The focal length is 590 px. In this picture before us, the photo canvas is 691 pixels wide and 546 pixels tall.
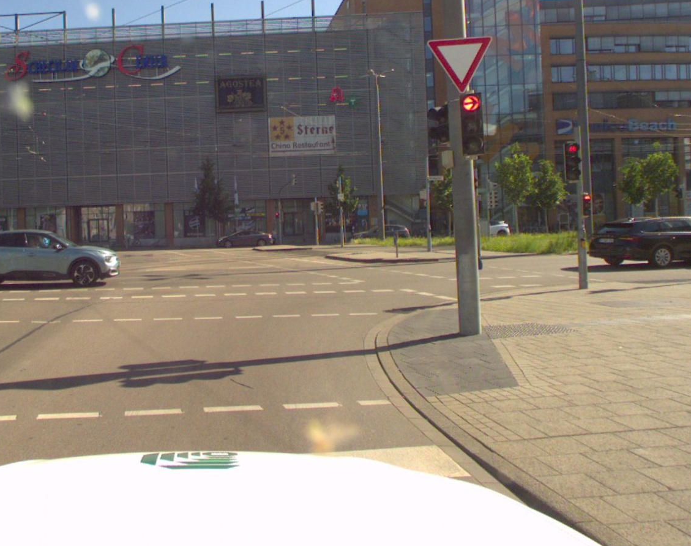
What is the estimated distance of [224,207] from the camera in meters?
52.8

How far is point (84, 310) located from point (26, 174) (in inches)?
2163

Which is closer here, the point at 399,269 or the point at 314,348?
the point at 314,348

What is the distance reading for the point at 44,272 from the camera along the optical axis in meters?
13.9

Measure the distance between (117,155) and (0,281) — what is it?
1921 inches

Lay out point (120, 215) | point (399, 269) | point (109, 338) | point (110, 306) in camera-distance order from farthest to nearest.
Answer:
point (120, 215) → point (399, 269) → point (110, 306) → point (109, 338)

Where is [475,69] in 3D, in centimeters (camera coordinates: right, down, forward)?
(163, -273, 861)

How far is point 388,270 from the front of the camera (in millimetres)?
19385

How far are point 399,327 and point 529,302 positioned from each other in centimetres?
360

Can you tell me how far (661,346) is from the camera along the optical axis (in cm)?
776

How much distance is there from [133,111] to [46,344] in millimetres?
56899

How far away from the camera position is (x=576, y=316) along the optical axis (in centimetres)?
1009

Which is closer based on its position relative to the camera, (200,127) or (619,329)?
(619,329)

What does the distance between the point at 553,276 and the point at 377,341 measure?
1050 cm

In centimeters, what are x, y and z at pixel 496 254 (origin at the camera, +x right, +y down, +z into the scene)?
(561, -83, 2656)

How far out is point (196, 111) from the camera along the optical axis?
6720 cm

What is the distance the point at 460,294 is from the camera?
45.5ft

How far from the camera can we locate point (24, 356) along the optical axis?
6539mm

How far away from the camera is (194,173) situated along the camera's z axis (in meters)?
60.1

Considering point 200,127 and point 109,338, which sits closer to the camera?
point 109,338

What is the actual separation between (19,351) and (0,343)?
585 mm

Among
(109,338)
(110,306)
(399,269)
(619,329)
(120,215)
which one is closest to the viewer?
(109,338)

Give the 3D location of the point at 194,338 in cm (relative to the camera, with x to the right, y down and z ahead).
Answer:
(-211, 91, 807)
